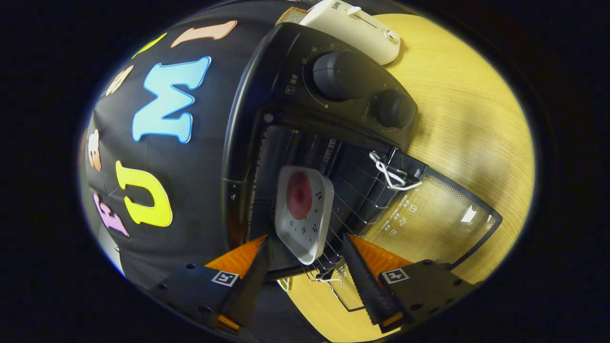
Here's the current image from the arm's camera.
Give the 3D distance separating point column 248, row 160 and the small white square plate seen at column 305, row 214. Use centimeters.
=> roughly 14.9 cm
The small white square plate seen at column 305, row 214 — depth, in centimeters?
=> roughly 21.0 cm
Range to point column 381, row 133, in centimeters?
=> roughly 12.2 cm
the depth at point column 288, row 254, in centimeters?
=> roughly 23.9 cm
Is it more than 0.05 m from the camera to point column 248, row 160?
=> yes
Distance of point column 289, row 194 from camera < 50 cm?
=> yes
